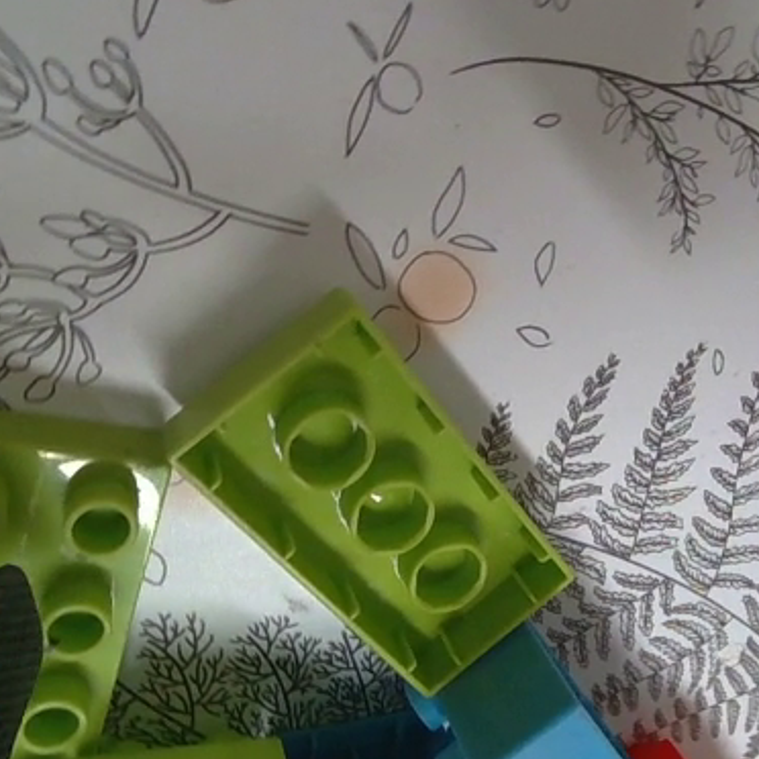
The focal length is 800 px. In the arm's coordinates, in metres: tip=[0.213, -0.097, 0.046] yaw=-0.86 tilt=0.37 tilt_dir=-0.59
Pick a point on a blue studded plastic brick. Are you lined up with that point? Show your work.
Blue studded plastic brick: pixel (527, 737)
Going straight down, the gripper lands at: (360, 493)
Gap right in the image: about 0.020 m
Gap up in the image: about -0.038 m
Image right, in the arm's axes = (cos(yaw), sin(yaw)) = (cos(-0.86), sin(-0.86)) = (0.652, -0.758)
Image up, in the arm's axes = (-sin(yaw), cos(yaw)) = (0.758, 0.652)
Move = gap right * image right + gap up * image up = 0.020 * (0.652, -0.758) + (-0.038) * (0.758, 0.652) = (-0.016, -0.040) m
Goal = tip + move = (0.213, -0.097) + (-0.016, -0.040) = (0.197, -0.137) m
Distance to move = sqrt((-0.016)^2 + (-0.040)^2) = 0.043 m
Lined up (within 0.02 m)? 0.043 >= 0.02, so no
